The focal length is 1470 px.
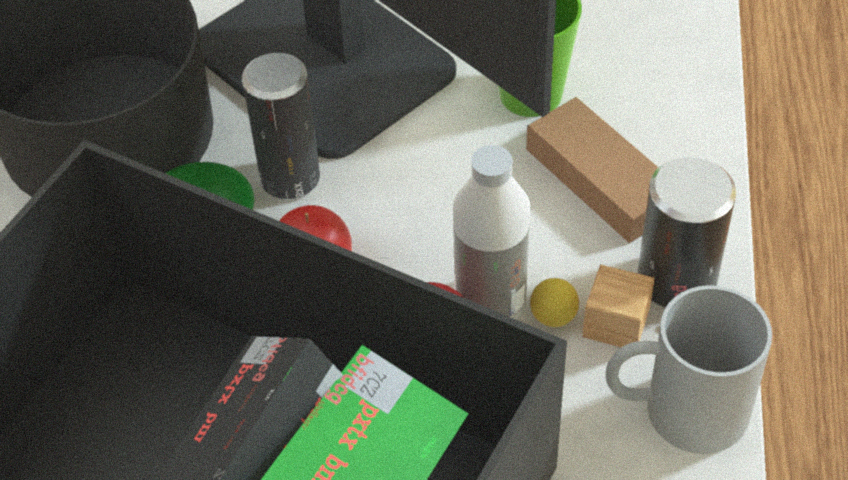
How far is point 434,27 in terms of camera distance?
3.924 ft

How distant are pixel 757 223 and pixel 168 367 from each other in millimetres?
1290

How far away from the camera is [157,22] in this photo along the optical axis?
1.353 m

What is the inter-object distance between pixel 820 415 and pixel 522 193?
107.4 centimetres

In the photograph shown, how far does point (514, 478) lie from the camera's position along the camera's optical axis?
0.991m

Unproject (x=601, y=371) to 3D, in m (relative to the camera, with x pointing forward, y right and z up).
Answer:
(1.167, 0.141, -0.104)

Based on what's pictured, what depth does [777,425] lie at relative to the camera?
6.640 feet

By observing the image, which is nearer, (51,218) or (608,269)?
(51,218)

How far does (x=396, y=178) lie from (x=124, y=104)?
0.269m

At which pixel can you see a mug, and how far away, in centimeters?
(707, 344), 113.7 centimeters

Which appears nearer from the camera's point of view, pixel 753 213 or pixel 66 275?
pixel 66 275

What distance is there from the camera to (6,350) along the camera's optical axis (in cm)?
110.7

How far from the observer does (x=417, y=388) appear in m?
0.980

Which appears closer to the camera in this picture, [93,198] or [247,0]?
[93,198]

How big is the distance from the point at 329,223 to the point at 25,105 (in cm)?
35.6

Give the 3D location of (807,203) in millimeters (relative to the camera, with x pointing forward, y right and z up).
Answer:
(2266, 591, 56)

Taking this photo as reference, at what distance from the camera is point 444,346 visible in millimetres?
1055

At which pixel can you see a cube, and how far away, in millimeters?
[617, 306], 1151 millimeters

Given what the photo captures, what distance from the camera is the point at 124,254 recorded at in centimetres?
120.1
